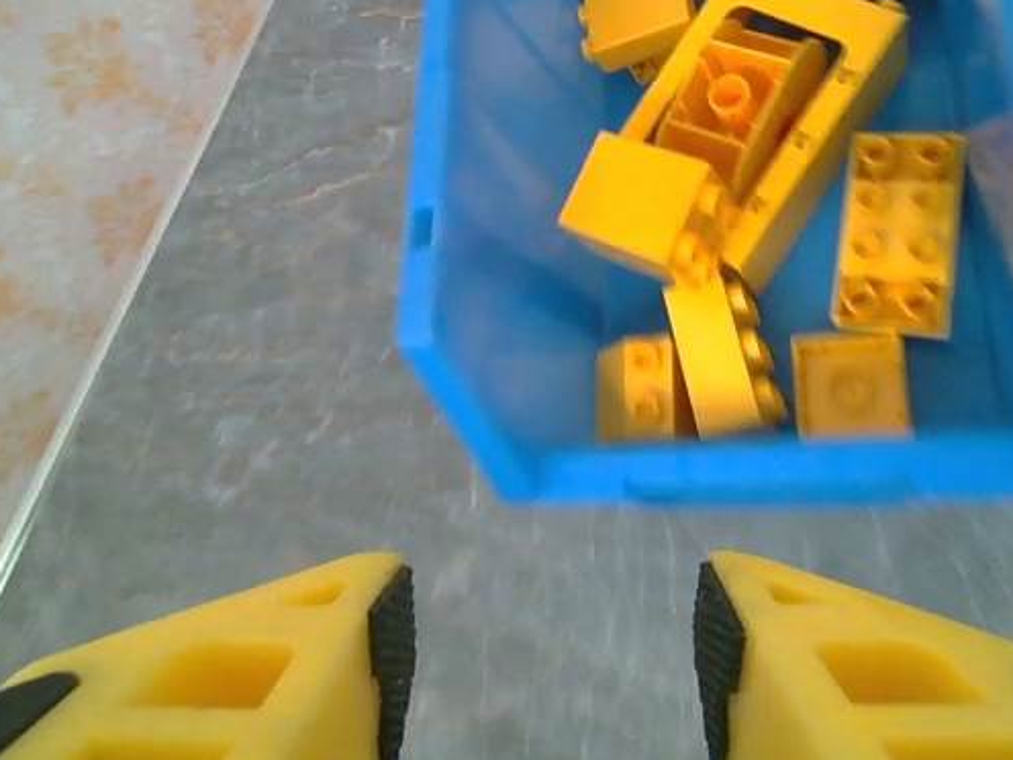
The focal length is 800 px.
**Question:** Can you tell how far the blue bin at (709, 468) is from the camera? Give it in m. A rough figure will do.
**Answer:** Approx. 0.21m.

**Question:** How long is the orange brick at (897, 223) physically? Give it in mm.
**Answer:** Approx. 63mm.

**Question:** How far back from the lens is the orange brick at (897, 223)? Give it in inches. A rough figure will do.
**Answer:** Approx. 10in.

